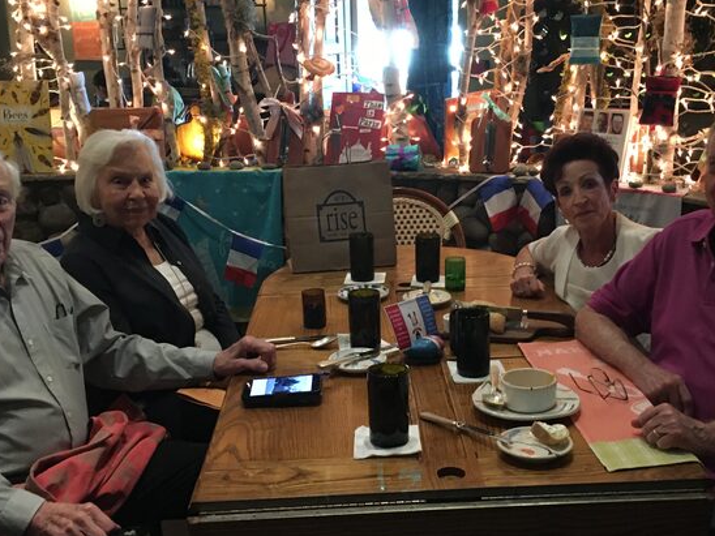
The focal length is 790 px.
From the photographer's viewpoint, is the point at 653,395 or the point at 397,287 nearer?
the point at 653,395

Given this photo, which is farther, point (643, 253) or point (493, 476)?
point (643, 253)

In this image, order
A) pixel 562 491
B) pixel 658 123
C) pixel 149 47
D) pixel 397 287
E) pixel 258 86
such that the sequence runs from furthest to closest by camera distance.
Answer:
1. pixel 258 86
2. pixel 149 47
3. pixel 658 123
4. pixel 397 287
5. pixel 562 491

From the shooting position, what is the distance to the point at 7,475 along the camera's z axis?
1552 mm

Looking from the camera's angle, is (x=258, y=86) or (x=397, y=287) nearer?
(x=397, y=287)

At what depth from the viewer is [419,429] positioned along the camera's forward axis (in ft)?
4.45

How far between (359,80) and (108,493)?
11.7 ft

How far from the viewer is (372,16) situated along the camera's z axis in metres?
3.27

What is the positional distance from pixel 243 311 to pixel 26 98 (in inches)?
50.1

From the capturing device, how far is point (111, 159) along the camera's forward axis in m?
2.11

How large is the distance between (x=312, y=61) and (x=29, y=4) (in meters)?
1.21

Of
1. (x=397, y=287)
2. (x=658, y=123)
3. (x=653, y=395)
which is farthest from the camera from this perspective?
(x=658, y=123)

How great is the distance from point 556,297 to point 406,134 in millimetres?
1597

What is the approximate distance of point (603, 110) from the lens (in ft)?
9.96

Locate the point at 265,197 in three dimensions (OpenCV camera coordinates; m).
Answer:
(-0.39, -0.30, 3.42)

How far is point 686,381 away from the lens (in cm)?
157

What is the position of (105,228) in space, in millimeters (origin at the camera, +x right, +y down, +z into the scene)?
(-660, -103, 2104)

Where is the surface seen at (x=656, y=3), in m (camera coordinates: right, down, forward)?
(1.17, -1.04, 3.02)

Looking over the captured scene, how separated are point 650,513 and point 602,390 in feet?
1.14

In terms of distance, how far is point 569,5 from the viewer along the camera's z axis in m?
5.26

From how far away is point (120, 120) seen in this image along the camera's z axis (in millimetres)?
3372

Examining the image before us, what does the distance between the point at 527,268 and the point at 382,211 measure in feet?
1.67

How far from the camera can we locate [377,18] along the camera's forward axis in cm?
325
